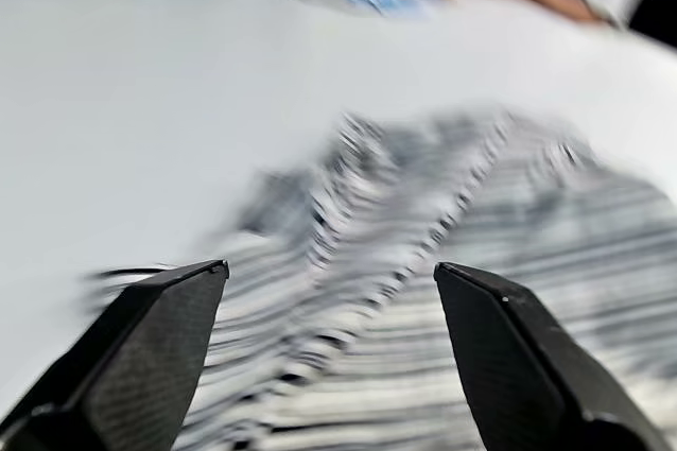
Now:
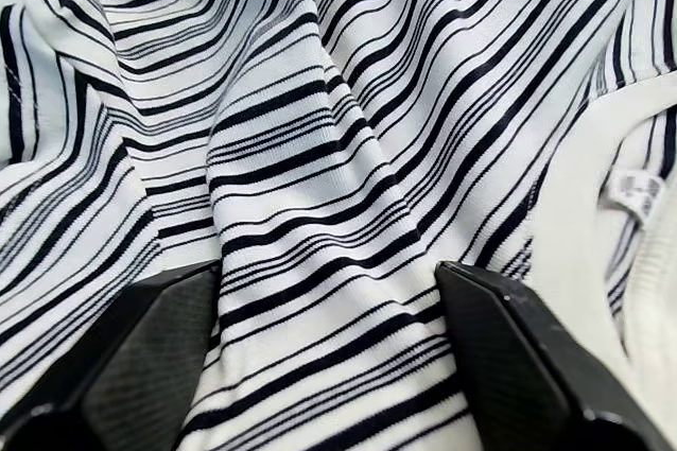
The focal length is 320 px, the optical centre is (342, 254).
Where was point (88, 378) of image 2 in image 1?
on the gripper
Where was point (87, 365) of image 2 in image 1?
on the gripper
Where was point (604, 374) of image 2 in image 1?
on the gripper
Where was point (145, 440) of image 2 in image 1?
on the gripper
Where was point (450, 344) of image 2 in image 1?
on the gripper
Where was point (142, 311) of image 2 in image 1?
on the gripper
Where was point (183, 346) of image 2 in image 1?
on the gripper
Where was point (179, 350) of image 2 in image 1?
on the gripper
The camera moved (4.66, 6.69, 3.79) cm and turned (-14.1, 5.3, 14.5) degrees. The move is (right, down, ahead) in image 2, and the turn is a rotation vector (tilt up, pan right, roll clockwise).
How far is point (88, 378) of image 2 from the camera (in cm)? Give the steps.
Match in image 1: it moves with the camera, so can't triangulate
Depth ≈ 5.2 cm
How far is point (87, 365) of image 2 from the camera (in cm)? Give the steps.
Match in image 1: it moves with the camera, so can't triangulate
Depth ≈ 5.4 cm
